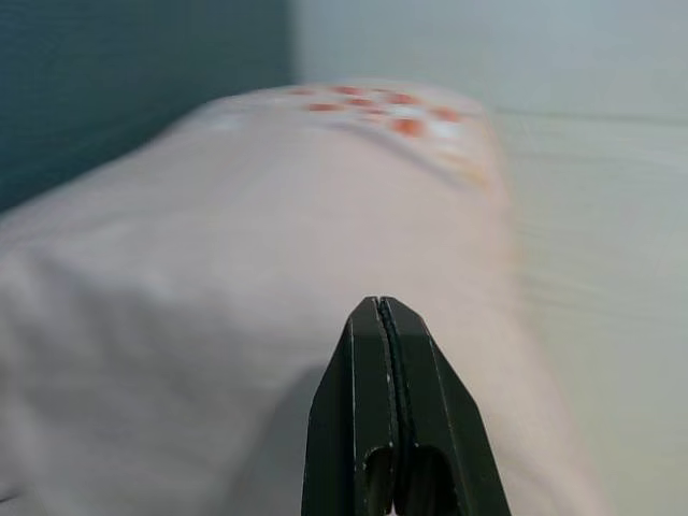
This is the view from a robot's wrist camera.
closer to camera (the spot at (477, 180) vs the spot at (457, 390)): The spot at (457, 390)
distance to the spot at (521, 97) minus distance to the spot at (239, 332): 707 millimeters
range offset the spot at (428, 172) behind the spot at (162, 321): 160 millimeters
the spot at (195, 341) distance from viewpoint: 173 millimeters
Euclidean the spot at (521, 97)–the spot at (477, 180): 605 millimeters
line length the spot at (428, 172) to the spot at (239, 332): 221 millimeters
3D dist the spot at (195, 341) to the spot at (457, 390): 126 millimeters
